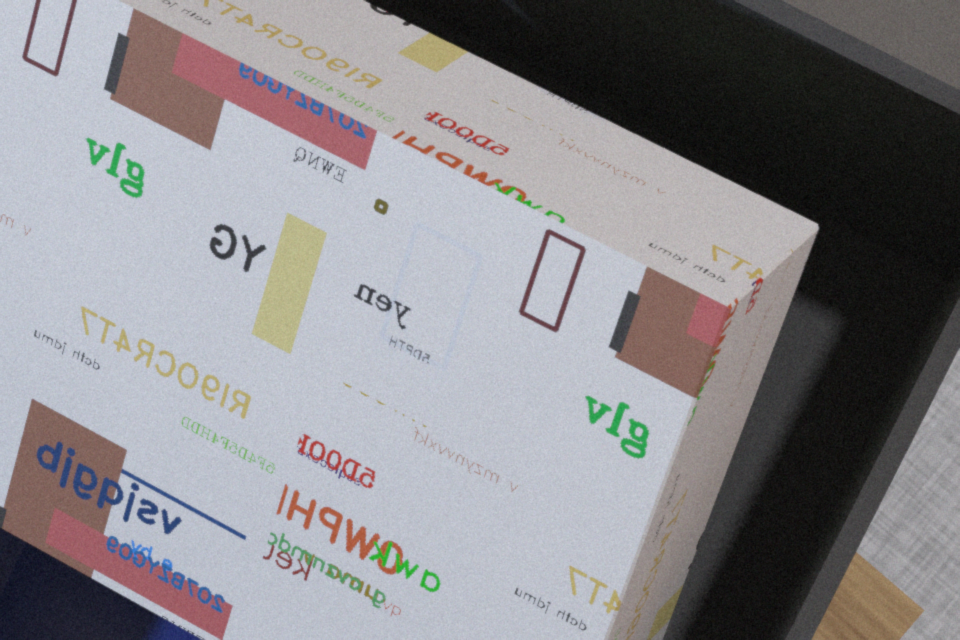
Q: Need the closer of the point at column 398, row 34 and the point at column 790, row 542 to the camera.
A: the point at column 398, row 34
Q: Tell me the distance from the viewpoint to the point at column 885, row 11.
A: 1.844 meters
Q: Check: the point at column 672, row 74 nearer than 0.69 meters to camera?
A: no
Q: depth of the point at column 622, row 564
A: 0.925 meters
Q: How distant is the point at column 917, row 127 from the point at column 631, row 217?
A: 0.149 meters
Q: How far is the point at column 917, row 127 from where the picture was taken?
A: 1.028 meters
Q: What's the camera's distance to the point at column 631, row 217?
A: 0.911 meters
